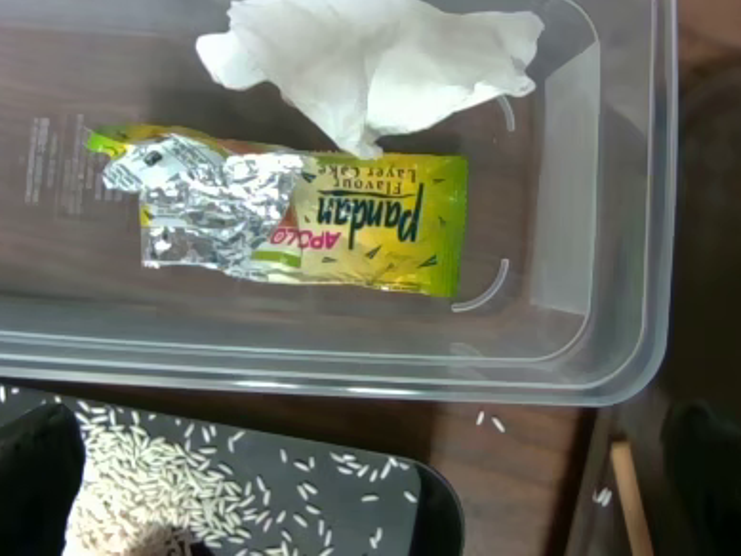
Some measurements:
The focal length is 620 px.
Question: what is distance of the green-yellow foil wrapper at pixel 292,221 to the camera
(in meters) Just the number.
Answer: 0.239

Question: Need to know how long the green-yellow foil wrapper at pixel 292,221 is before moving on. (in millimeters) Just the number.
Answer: 123

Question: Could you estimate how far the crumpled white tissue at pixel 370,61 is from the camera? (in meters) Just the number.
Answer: 0.206

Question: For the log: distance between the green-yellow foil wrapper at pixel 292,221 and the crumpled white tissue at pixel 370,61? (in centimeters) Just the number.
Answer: 7.0

